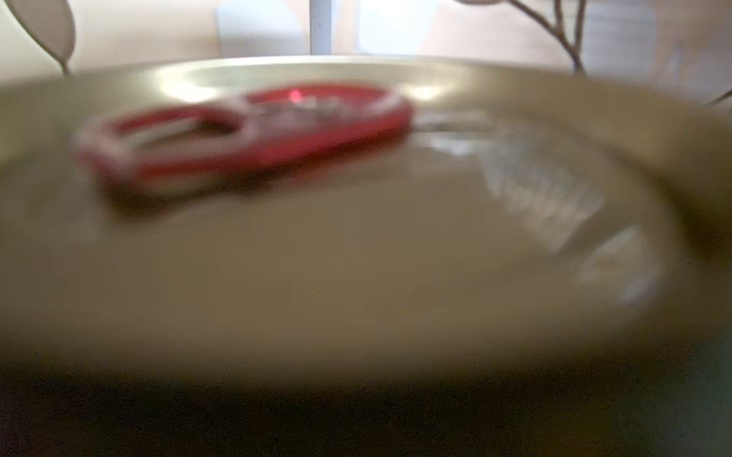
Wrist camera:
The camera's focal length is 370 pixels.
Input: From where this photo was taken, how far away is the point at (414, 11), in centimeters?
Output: 27.3 cm
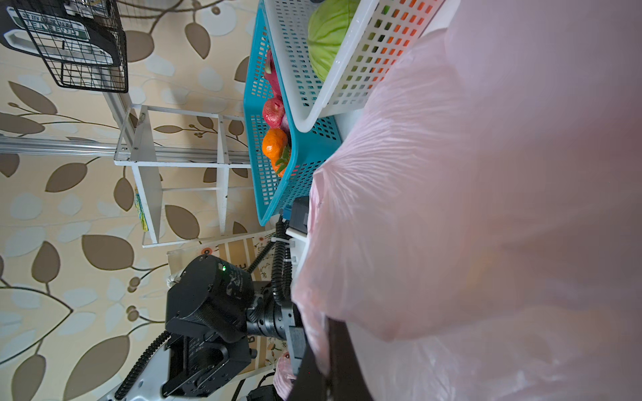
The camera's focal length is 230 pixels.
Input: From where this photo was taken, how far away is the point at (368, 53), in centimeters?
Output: 21.2 cm
